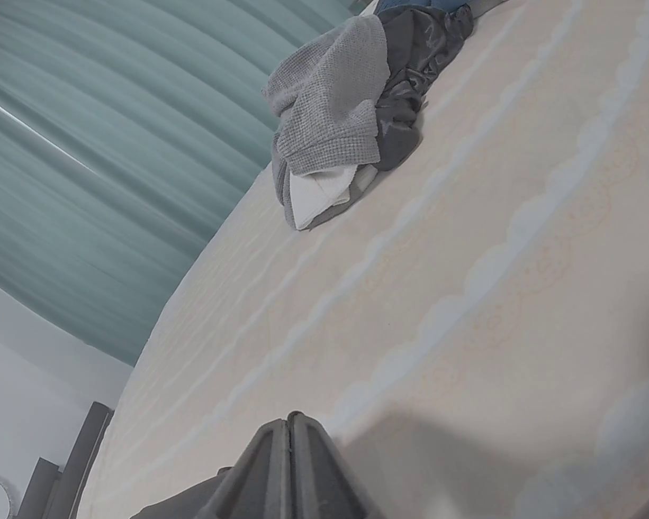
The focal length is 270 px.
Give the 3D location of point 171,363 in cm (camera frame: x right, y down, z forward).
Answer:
(-29.3, 20.1, 45.6)

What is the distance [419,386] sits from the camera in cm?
10.3

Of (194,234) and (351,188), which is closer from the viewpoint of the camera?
(351,188)

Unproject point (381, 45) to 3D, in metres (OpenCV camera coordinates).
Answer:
(0.066, -0.222, 0.249)

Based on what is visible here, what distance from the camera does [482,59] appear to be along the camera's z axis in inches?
8.26

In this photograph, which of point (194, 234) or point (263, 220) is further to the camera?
point (194, 234)

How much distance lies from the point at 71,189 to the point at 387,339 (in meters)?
2.022

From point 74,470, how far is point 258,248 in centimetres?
240.8

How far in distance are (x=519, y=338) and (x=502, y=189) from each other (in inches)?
3.03

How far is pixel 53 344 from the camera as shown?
1603 mm

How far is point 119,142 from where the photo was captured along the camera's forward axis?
1.222 m

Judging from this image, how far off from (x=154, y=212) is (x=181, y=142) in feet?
1.555

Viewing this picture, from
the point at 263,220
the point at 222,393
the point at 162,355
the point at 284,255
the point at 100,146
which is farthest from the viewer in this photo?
the point at 100,146

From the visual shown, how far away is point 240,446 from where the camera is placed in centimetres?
15.9

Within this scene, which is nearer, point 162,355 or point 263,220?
point 263,220

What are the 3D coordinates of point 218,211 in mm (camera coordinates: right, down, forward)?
(-619, -292, 1535)

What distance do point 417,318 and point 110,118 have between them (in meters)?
1.772

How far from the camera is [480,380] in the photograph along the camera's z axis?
0.087 m

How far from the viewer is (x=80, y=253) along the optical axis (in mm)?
1478

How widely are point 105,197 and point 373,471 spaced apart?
6.269 ft

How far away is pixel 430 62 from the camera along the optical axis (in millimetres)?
264

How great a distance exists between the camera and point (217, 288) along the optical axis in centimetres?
49.8

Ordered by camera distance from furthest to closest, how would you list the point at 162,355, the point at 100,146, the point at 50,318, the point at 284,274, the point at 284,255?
the point at 50,318 > the point at 100,146 > the point at 162,355 > the point at 284,255 > the point at 284,274
